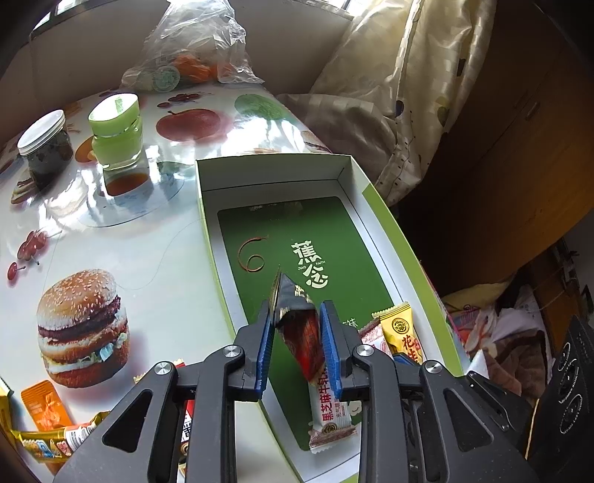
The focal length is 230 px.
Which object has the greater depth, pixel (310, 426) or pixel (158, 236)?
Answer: Pixel (158, 236)
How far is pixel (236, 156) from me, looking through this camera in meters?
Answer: Roughly 0.161 m
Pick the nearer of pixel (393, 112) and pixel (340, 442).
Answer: Pixel (340, 442)
